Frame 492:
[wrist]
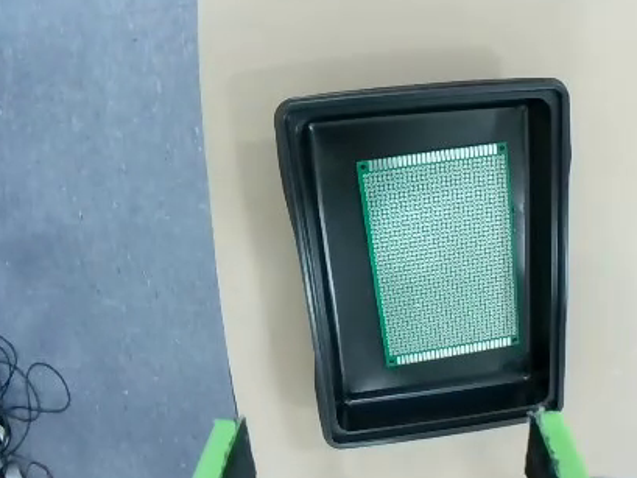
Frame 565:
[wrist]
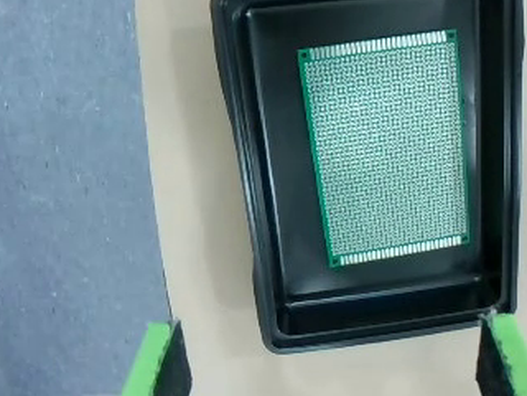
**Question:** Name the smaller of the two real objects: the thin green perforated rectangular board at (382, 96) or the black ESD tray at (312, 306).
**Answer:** the thin green perforated rectangular board

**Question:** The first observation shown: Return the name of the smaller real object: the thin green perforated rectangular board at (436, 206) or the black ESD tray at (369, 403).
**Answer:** the thin green perforated rectangular board

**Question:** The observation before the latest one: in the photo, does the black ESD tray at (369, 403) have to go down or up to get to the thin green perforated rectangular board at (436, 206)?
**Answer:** up

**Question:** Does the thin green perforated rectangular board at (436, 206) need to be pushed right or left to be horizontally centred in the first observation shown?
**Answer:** left

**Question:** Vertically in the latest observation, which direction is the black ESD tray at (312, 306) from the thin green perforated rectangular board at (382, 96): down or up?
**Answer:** down

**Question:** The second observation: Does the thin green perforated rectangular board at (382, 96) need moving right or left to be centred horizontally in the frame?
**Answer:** left

